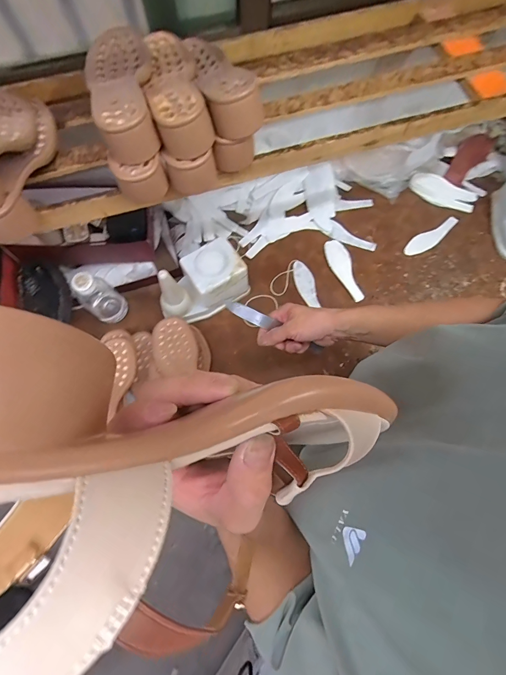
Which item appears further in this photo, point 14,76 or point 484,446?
point 14,76

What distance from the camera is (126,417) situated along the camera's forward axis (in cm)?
16.0

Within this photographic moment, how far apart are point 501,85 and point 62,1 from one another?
80.3cm

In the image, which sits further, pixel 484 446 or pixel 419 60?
pixel 419 60

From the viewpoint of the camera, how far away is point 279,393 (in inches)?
6.19

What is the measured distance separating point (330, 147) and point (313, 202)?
340mm

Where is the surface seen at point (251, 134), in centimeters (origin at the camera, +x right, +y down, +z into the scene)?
(-0.2, -26.6, 43.3)

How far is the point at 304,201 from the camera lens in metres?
0.84

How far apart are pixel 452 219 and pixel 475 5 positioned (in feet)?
1.33

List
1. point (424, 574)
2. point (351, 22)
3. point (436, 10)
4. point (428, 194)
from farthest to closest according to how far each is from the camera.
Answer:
point (428, 194), point (436, 10), point (351, 22), point (424, 574)

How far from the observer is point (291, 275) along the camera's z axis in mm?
804

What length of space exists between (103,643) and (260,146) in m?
0.93

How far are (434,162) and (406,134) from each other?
46.5 centimetres

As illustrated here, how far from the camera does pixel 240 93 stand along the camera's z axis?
1.300 feet

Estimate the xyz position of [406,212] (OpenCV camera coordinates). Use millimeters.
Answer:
(393, -321, 846)

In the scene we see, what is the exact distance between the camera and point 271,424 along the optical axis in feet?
0.48

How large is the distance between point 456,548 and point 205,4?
0.89m

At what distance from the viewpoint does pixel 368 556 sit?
0.721 ft

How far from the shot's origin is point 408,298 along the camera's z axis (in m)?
0.78

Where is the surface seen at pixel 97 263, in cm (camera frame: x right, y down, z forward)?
(-37.3, -17.6, 79.0)

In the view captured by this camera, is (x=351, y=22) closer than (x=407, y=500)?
No

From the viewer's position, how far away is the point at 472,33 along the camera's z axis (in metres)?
0.59

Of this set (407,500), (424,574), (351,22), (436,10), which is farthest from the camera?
(436,10)
